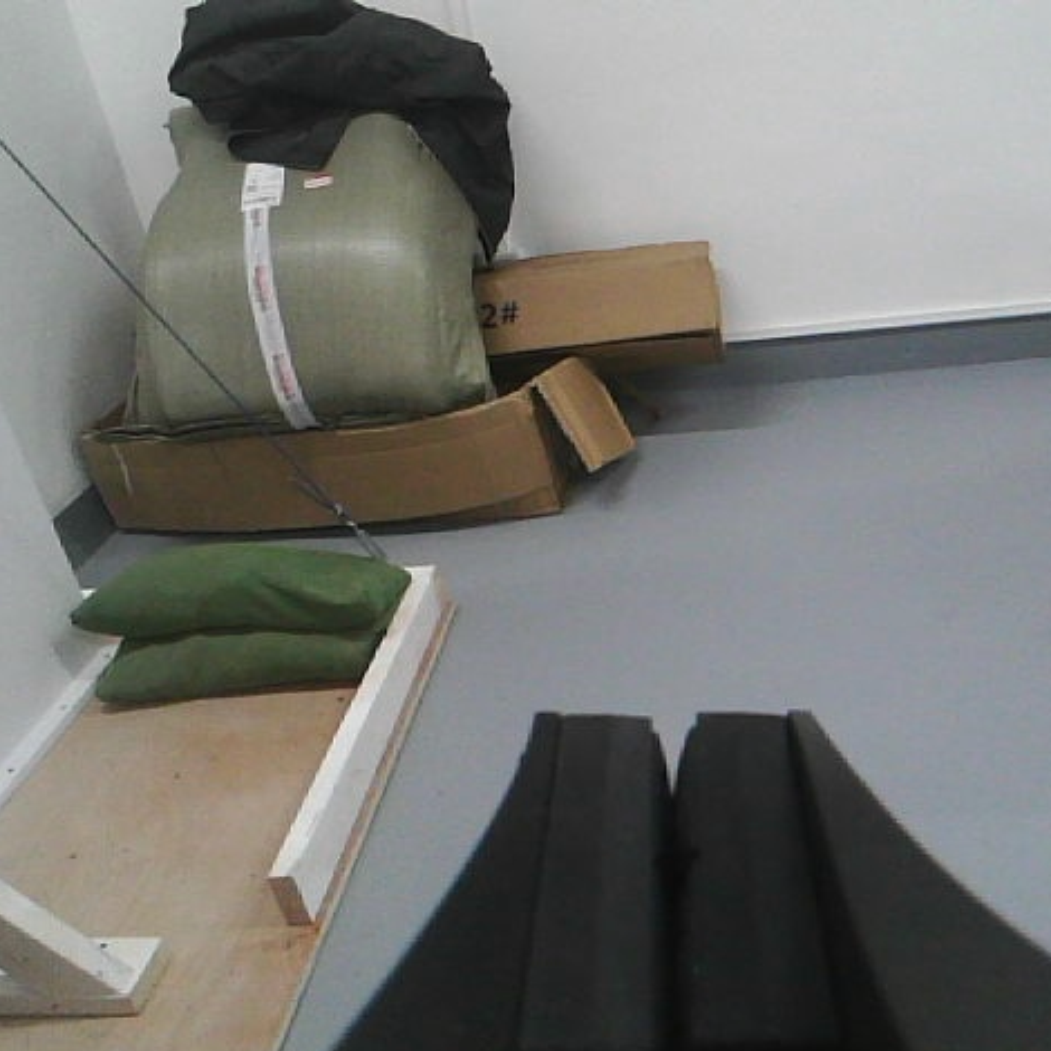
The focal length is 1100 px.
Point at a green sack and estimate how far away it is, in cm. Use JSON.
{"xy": [209, 586], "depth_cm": 163.0}
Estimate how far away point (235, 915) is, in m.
1.295
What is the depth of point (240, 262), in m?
1.917
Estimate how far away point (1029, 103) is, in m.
2.206
